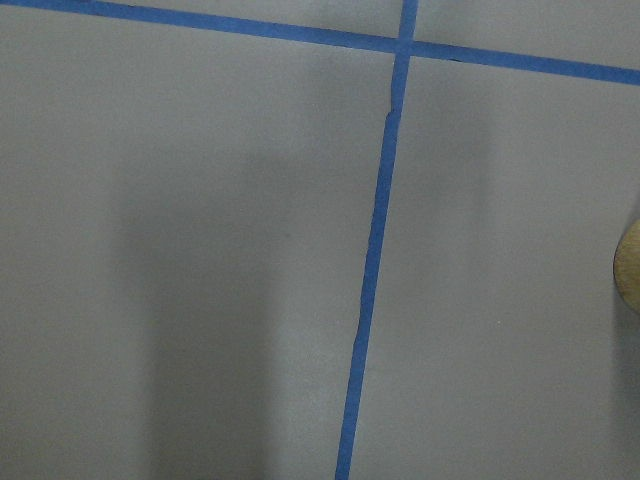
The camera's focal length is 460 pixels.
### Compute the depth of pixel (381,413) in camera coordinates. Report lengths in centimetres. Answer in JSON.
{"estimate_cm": 33.4}

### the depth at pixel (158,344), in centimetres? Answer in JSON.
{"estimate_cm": 33.3}

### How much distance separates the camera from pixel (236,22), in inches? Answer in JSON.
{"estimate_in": 12.4}

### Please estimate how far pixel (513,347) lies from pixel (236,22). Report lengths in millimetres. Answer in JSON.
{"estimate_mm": 298}

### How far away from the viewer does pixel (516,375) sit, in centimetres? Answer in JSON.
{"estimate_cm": 33.0}

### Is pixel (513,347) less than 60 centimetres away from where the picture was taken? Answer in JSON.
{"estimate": true}

